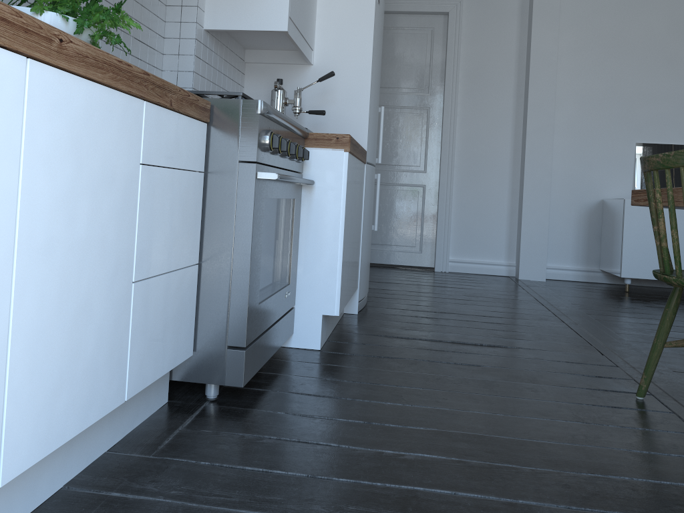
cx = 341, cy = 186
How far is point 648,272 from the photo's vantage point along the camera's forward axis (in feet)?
15.0

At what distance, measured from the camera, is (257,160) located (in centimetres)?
171

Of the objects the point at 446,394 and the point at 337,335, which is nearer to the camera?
the point at 446,394

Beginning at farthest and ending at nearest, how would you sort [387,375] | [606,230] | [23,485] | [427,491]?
1. [606,230]
2. [387,375]
3. [427,491]
4. [23,485]

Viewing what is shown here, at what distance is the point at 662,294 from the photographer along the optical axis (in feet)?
15.1

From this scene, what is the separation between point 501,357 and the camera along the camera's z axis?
243 centimetres

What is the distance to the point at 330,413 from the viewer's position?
169 cm

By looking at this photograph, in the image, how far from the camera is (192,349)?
66.5 inches

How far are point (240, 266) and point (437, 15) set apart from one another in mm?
4302

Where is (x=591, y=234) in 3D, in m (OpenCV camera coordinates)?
(2.19, 0.42, 5.16)

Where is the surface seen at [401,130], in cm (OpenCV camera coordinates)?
(55, -52, 544)

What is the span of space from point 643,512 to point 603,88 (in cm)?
455

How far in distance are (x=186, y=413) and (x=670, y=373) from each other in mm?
1872

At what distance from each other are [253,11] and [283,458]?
1.87 meters

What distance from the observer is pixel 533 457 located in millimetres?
1479

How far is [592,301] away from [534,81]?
197 centimetres

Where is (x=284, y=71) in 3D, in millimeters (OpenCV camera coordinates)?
(-317, -633, 3228)

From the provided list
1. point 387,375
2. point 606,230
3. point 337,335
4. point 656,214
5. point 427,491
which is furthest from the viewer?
point 606,230

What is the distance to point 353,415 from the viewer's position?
1.68 metres

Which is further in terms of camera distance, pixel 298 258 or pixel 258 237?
pixel 298 258

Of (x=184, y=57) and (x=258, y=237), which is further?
(x=184, y=57)

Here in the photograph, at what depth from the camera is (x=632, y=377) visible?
7.35 ft

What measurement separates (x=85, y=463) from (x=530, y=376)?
155 centimetres
